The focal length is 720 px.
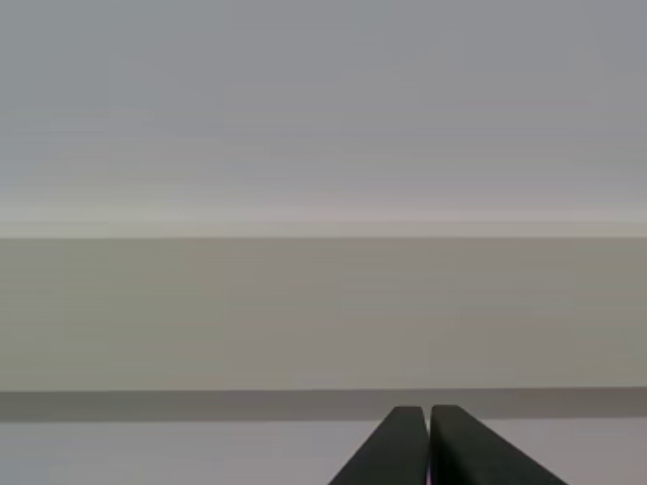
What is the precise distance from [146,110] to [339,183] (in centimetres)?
12.7

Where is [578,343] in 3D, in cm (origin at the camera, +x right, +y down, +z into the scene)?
(16.8, 6.7, 46.3)

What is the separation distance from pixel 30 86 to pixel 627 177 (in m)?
0.38

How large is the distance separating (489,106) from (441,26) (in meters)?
0.06

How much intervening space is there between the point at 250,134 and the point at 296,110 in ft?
0.10

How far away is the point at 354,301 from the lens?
45.9cm

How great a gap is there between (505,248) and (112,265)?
0.25 m

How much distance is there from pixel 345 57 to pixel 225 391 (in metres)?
0.23

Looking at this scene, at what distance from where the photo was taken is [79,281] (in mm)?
459

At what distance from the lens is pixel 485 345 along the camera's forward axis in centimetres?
46.5

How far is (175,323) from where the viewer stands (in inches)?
18.29

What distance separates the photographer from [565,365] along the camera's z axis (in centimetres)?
46.7

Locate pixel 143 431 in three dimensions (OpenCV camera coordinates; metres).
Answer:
(-0.127, 0.133, 0.497)

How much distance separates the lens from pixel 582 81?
1.459ft

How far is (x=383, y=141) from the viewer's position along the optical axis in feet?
1.49

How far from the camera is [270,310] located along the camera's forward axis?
0.46 m

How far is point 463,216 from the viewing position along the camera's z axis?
465mm

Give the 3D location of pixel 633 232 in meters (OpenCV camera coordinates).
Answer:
(0.198, -0.006, 0.454)
